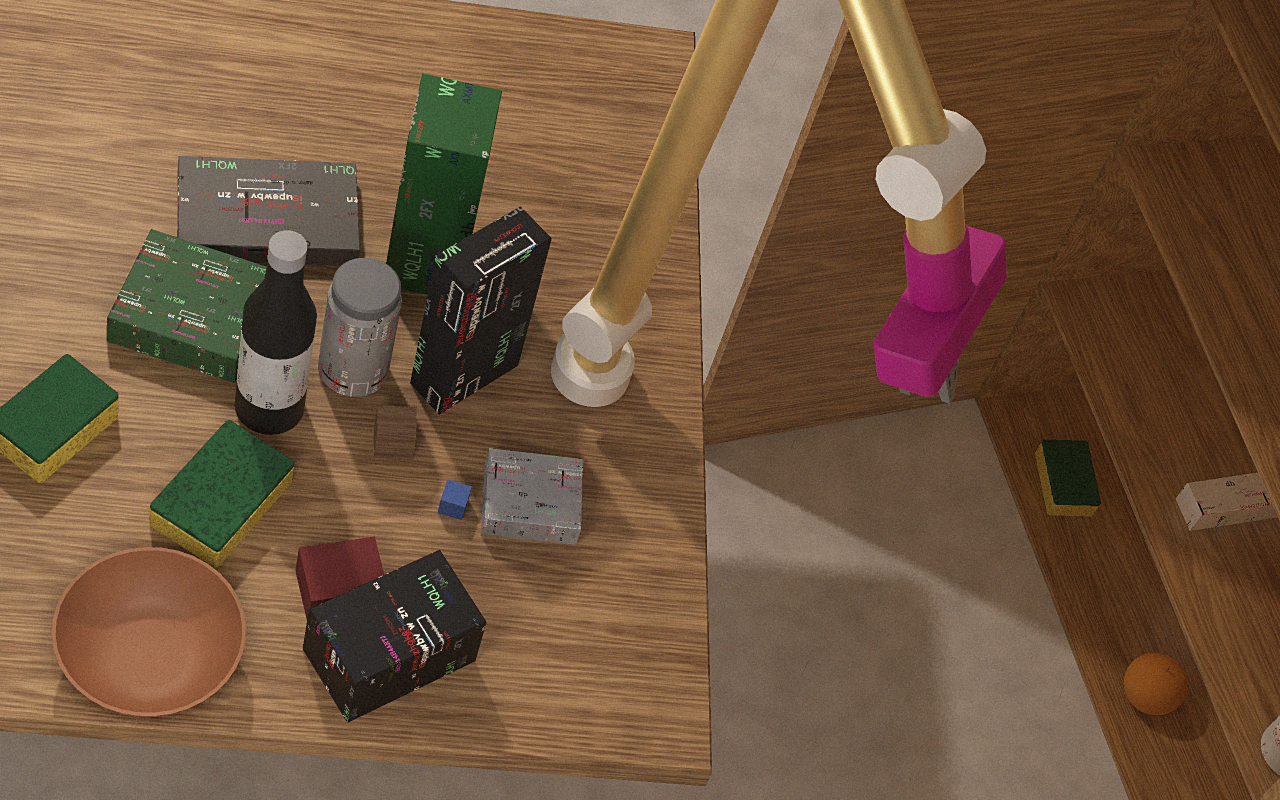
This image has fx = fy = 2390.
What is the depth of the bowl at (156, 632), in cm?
185.8
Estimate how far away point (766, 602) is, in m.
2.864
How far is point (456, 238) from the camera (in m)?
2.093
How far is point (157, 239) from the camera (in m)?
2.098
